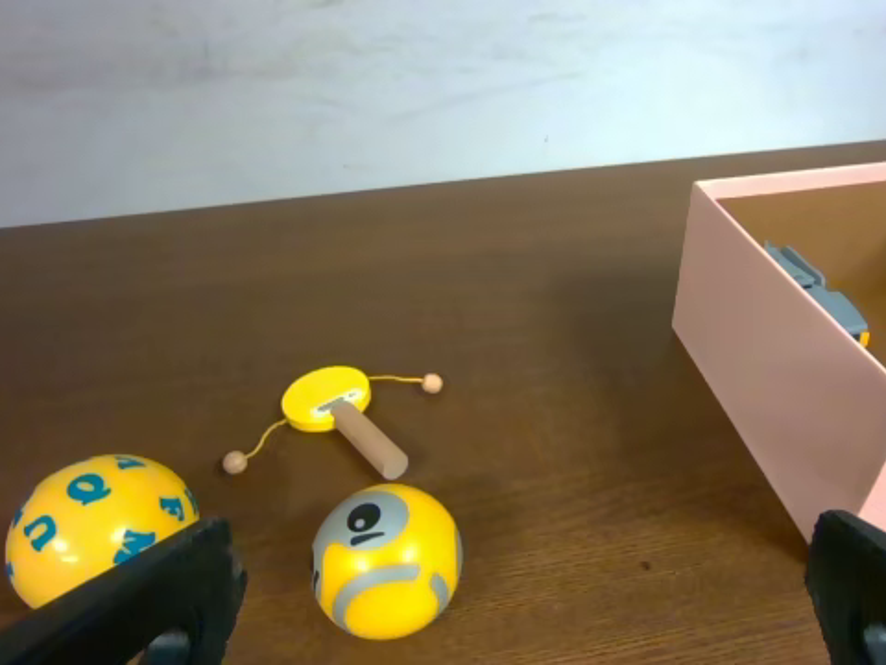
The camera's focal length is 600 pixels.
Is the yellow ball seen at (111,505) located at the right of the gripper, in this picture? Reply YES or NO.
NO.
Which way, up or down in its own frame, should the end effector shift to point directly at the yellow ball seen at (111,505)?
Down.
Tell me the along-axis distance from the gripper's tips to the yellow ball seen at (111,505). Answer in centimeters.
Around 10.1 cm.
